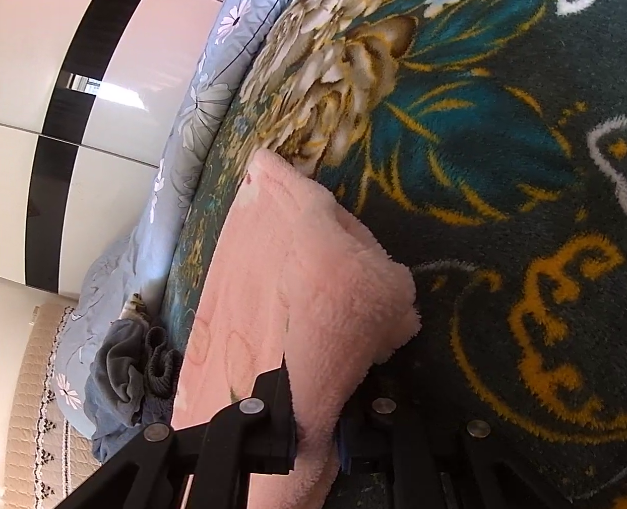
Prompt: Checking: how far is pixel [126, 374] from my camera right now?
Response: 347 millimeters

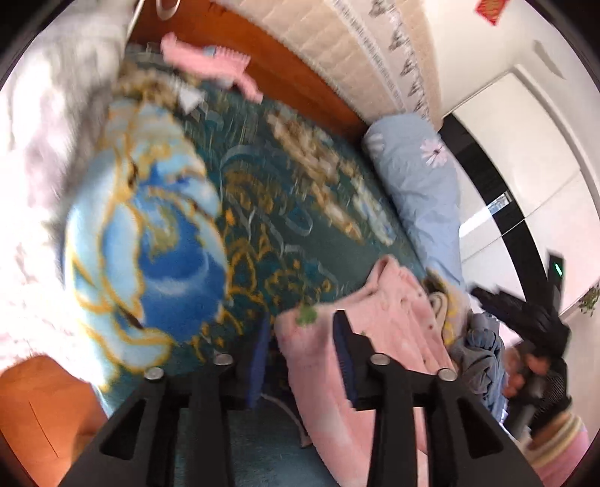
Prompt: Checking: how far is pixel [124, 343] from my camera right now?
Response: 79 millimeters

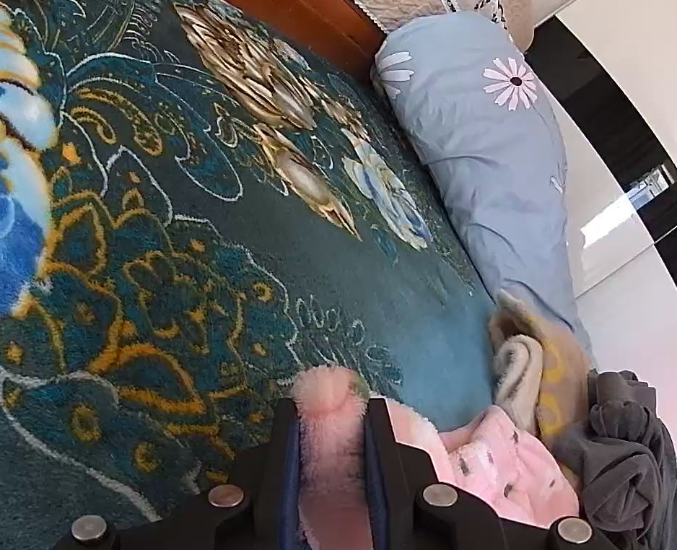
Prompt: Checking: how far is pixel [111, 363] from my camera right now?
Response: 122 millimeters

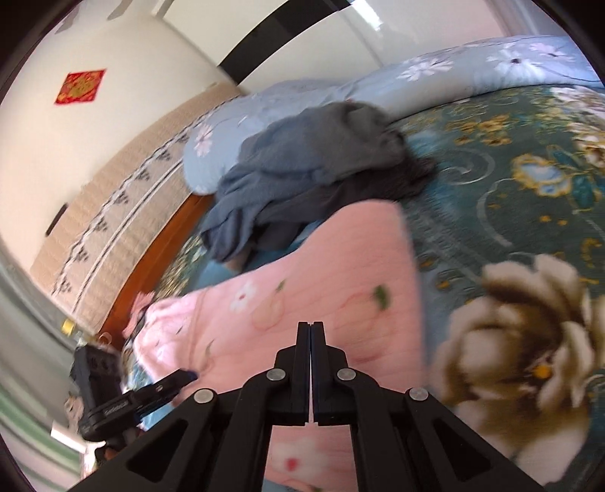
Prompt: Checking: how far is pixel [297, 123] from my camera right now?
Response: 300 millimeters

